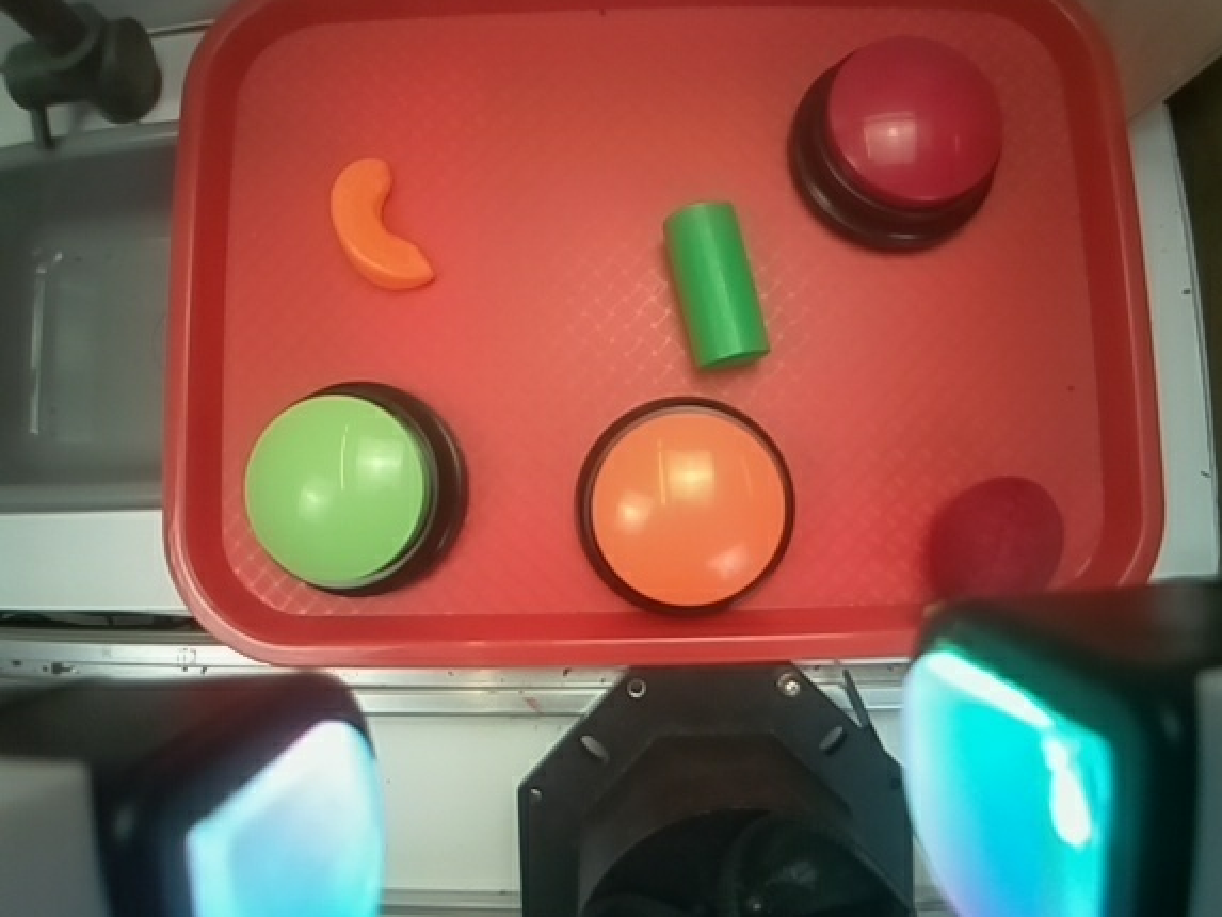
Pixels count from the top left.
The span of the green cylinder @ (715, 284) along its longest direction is 69 mm.
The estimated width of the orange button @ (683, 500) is 84 mm.
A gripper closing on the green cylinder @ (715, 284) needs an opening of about 32 mm.
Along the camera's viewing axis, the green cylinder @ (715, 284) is 293 mm out.
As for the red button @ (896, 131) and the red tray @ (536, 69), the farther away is the red tray.
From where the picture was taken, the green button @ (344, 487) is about 277 mm away.
